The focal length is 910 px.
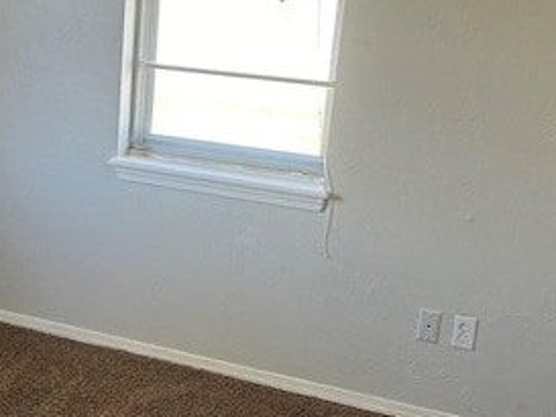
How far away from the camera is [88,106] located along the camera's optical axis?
322cm

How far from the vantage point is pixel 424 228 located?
298cm

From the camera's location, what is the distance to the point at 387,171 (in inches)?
117

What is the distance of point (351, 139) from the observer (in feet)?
9.83

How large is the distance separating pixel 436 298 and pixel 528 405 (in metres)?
0.44

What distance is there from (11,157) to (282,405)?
1.36 metres

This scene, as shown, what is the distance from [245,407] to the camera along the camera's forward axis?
119 inches

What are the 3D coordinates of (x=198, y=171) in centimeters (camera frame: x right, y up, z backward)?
(-28, 13, -316)

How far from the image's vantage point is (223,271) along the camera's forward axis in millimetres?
3208

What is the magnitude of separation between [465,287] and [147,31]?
1.38 meters

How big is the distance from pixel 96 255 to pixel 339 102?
1065 mm

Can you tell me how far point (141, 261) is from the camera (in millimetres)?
3291

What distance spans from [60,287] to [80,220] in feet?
0.94

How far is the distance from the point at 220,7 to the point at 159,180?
0.63 m

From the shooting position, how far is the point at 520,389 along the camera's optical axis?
2994 millimetres

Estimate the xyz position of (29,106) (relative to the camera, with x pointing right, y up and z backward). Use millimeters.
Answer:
(-915, 377, -3278)

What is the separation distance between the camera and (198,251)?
3.22 meters

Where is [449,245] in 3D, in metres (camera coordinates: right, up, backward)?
(0.53, -0.12, -2.96)
